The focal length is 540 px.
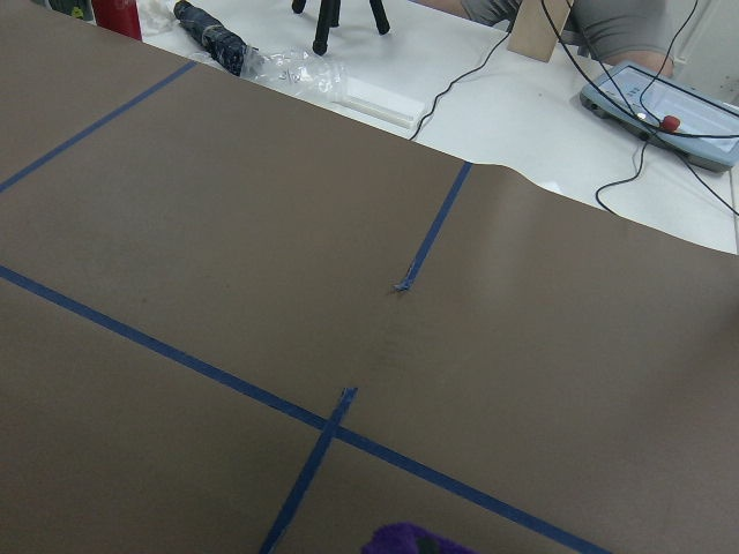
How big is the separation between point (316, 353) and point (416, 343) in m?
0.089

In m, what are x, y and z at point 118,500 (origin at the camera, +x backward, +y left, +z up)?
(-0.358, 0.168, -0.148)

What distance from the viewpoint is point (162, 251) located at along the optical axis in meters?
0.508

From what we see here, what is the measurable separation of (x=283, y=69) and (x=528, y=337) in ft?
2.178

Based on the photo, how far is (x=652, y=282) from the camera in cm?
57.5

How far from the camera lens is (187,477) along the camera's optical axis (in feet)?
1.228

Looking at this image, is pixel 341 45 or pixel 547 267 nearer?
pixel 547 267

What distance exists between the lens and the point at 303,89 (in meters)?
0.915

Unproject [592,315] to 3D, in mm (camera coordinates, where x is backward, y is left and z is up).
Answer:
(-531, -220, -35)

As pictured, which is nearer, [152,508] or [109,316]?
[152,508]

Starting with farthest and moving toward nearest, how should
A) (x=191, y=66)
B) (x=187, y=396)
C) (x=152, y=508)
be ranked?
(x=191, y=66), (x=187, y=396), (x=152, y=508)

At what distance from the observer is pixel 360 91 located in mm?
950

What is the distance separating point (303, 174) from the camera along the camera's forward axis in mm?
613

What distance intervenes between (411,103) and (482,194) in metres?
0.384

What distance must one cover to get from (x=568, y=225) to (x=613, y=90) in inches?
21.87

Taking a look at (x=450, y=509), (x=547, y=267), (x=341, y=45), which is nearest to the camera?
(x=450, y=509)

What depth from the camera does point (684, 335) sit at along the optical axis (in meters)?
0.530

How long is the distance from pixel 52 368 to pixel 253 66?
0.648 meters

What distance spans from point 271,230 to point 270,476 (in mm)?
253

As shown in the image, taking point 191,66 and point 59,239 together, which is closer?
point 59,239

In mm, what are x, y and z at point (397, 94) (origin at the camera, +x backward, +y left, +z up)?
(-964, -50, 334)

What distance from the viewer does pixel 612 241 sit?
0.610m

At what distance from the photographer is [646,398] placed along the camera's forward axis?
47.3cm
